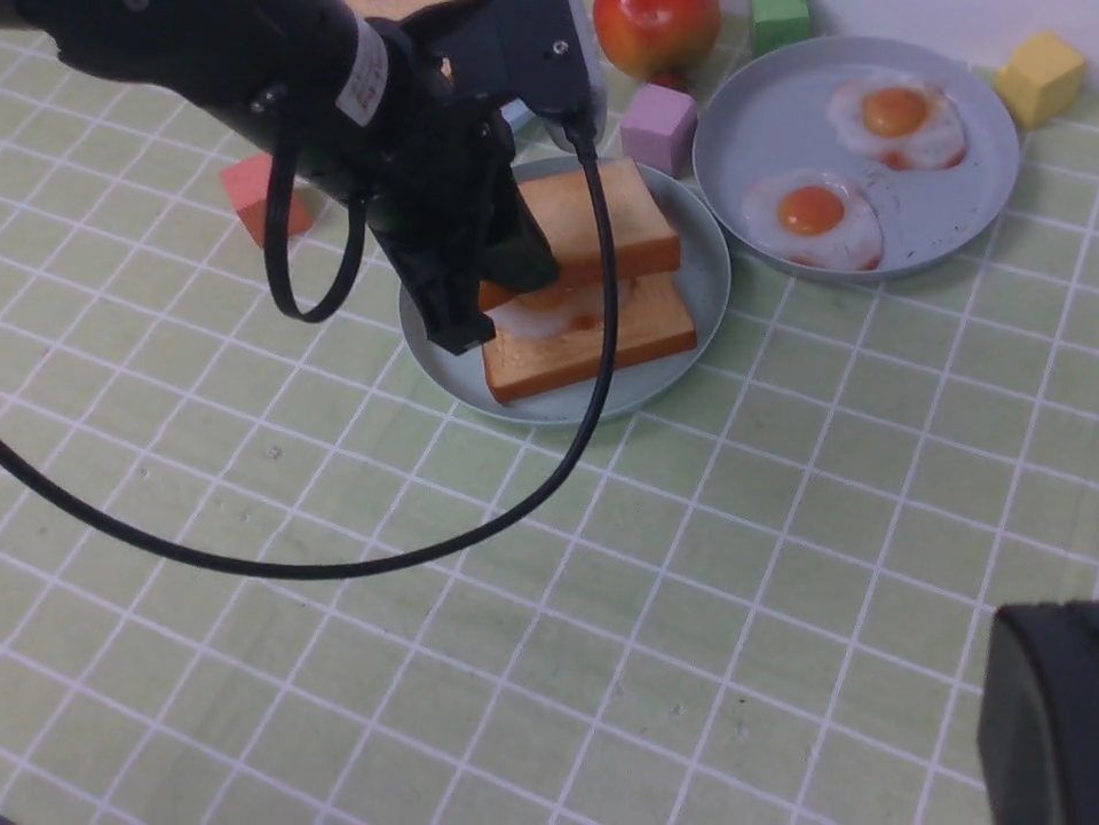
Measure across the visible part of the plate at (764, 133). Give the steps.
Physical size ≈ 18.4 cm
Opposite edges: (704, 195), (1010, 119)
Apparent size = √((1010 - 704)² + (195 - 119)²) = 315 px
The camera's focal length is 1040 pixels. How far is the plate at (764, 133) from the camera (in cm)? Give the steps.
Distance from the camera = focal length · physical size / apparent size = 1040 · 18.4 / 315 = 60.7 cm
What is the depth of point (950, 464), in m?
0.522
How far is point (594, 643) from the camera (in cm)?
49.7
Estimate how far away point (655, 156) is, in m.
0.624
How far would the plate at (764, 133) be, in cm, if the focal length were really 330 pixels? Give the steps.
Distance from the camera = focal length · physical size / apparent size = 330 · 18.4 / 315 = 19.3 cm
